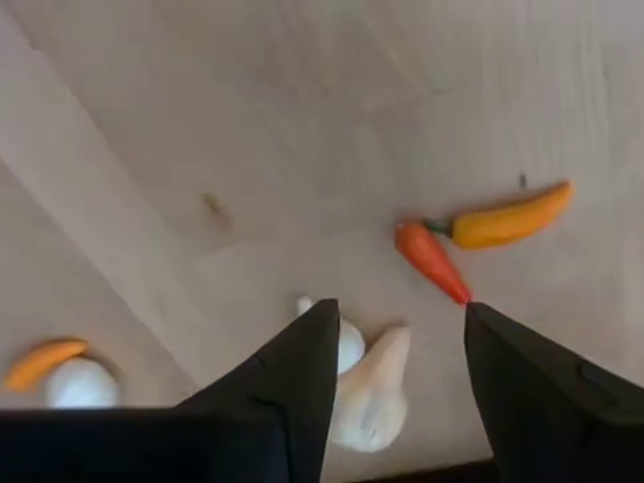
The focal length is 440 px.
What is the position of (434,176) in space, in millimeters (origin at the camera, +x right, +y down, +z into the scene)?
(46, -26, 173)

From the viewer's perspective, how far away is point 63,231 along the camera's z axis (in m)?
0.211

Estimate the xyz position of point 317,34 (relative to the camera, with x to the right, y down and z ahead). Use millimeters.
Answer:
(-1, -72, 151)

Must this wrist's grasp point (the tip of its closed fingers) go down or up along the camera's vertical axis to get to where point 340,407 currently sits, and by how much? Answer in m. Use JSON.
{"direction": "down", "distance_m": 0.058}

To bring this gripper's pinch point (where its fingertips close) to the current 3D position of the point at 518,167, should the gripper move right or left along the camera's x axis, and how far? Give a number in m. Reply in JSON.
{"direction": "right", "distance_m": 0.057}

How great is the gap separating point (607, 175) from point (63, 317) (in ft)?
0.885

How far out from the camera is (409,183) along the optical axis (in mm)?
176

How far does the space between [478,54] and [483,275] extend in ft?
0.318

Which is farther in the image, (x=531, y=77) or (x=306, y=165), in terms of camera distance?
(x=306, y=165)

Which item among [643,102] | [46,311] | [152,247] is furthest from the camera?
[46,311]

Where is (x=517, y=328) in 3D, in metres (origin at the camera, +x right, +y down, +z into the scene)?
(0.040, 0.018, 0.086)

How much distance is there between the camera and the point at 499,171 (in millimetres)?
168

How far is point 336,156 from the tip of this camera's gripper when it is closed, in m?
0.087

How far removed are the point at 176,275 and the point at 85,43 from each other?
0.103 metres

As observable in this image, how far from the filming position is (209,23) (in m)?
0.154

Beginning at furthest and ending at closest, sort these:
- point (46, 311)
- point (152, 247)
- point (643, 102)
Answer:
point (46, 311), point (152, 247), point (643, 102)

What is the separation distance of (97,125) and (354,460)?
244mm

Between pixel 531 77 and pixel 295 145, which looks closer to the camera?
pixel 531 77

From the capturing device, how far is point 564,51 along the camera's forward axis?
0.142 metres

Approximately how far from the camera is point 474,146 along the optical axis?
0.164 meters

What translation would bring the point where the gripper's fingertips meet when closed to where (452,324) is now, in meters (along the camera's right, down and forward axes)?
(0.044, 0.022, 0.106)

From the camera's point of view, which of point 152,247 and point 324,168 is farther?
point 152,247

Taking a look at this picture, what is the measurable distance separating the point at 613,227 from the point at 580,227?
0.014 m

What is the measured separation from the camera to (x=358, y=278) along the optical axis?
205mm

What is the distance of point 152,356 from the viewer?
0.251 meters

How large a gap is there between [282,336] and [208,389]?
0.069 ft

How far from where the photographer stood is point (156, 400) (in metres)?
0.273
